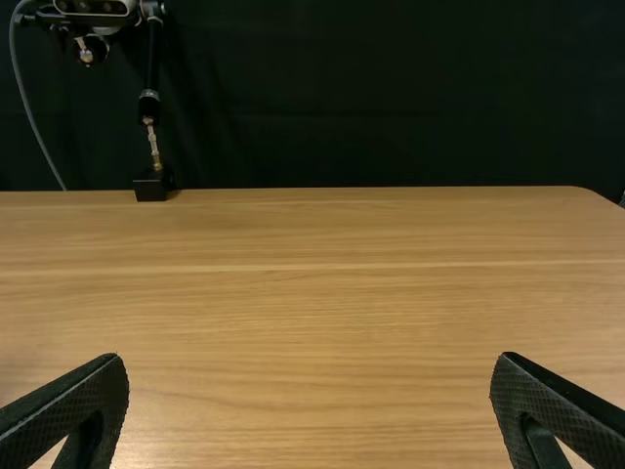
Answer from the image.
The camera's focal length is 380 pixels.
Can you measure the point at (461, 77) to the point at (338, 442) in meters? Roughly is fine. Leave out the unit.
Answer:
0.64
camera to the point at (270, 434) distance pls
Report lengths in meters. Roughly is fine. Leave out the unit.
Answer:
0.25
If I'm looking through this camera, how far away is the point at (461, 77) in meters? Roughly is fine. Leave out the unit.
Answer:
0.67
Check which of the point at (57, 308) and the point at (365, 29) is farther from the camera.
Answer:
point at (365, 29)
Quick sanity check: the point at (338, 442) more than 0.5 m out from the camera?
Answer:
no
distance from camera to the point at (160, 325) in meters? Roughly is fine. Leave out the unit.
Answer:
0.34
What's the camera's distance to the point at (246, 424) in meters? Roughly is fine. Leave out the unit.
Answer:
0.26
